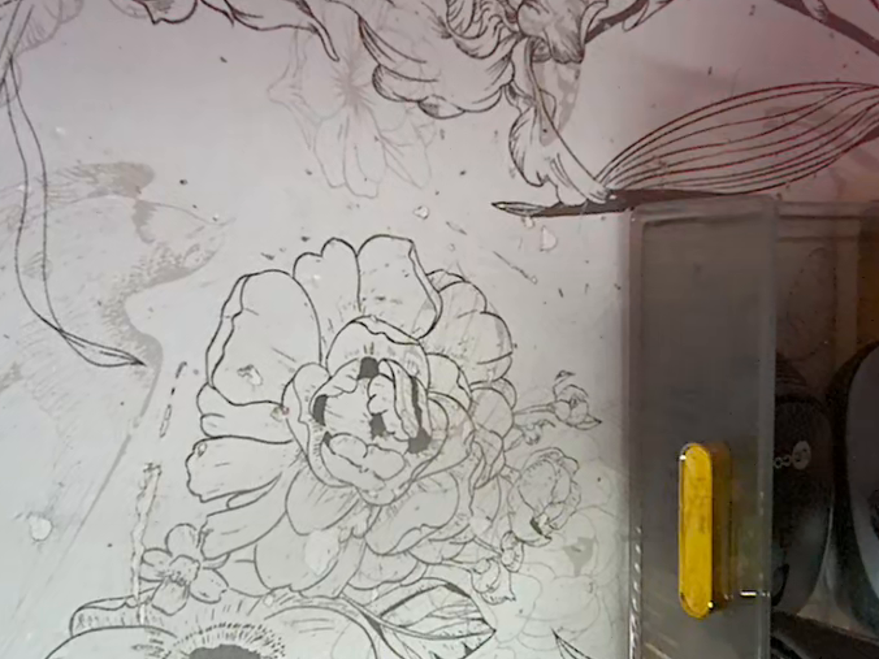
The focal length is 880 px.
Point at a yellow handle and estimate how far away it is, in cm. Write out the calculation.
Location: (697, 549)
Endpoints: (700, 618), (704, 446)
Size in pixels = sqrt((704 - 700)^2 + (618 - 446)^2) = 172 px
Real size: about 5.3 cm
Distance from the camera = focal length * real size / size in pixels = 880 * 5.3 / 172 = 27.1 cm
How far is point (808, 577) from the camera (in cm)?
30.3
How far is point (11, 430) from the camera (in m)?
0.226
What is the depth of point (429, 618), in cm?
28.6
